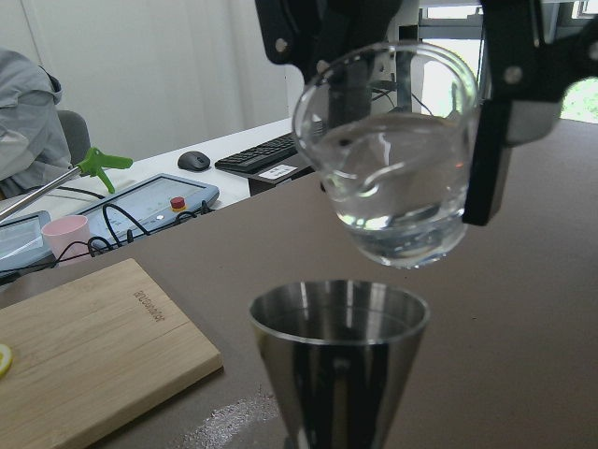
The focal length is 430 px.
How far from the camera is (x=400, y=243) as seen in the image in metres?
0.17

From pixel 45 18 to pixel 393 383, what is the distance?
253.9cm

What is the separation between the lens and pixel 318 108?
0.15 m

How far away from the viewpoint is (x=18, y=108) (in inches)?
42.16

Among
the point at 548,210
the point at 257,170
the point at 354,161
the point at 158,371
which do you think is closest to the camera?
the point at 354,161

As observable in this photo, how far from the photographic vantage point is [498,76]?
13.9 cm

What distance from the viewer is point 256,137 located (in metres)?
1.49

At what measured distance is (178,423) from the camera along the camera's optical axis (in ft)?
1.19

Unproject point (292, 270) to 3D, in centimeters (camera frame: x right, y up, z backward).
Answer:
(-0.8, -5.6, -55.5)

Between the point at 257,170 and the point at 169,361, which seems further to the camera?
the point at 257,170

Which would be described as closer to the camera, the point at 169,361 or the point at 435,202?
the point at 435,202

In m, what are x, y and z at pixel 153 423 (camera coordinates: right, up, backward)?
(-0.123, -0.165, -0.365)

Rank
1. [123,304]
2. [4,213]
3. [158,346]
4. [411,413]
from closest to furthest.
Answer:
[411,413]
[158,346]
[123,304]
[4,213]

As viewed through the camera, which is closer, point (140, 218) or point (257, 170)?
point (140, 218)

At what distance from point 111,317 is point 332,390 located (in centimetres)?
39.6

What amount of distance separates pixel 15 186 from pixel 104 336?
0.94 meters

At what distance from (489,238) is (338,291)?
45.7 cm

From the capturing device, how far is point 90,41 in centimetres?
224.8

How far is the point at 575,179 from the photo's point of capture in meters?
0.74

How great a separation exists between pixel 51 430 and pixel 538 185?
0.75 meters

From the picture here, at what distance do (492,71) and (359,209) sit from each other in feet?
0.21

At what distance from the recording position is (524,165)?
81.0cm

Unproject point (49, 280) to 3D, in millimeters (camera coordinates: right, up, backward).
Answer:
(-327, -70, -570)
